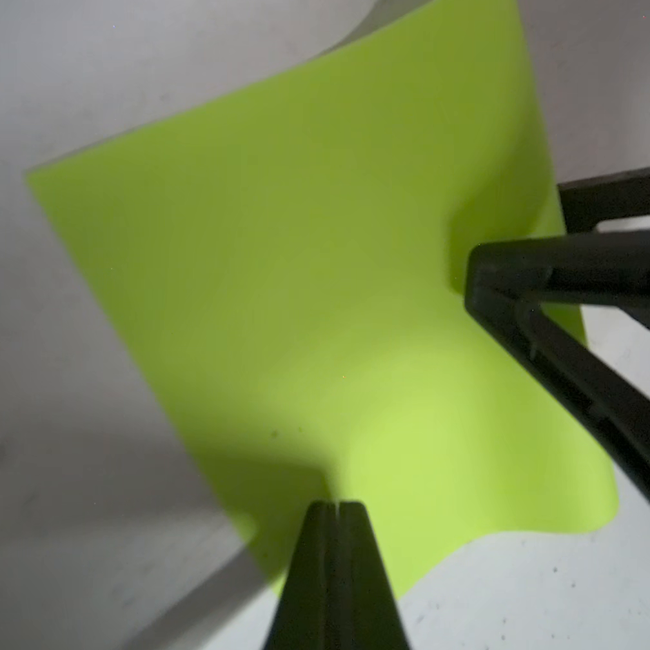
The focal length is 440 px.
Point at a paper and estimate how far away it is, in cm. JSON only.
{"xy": [271, 228], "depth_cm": 8.2}
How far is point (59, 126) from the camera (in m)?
0.07
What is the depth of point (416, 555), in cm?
11.3
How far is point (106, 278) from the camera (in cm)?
7.1
